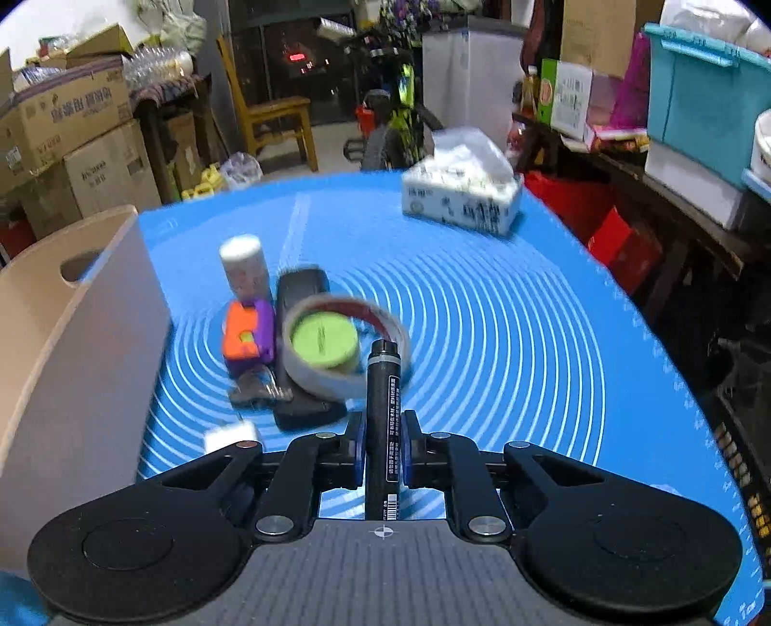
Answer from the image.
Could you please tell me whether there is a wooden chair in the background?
Yes, there is one.
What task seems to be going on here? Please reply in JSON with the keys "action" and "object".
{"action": "gripping and holding upright", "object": "slim black cylinder, like a marker"}
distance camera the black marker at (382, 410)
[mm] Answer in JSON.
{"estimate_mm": 128}
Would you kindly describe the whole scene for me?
A gripper holds a slim black cylinder, like a marker, over a table covered with a blue cloth patterned with white curved lines. On the table are a white bottle, an orange and purple object, a ring like a tape roll, a round green item, a tissue box and a large open box on the left. The room behind is cluttered with cardboard boxes, a wooden chair, a bicycle and storage containers.
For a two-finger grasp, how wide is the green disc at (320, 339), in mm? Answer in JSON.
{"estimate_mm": 47}
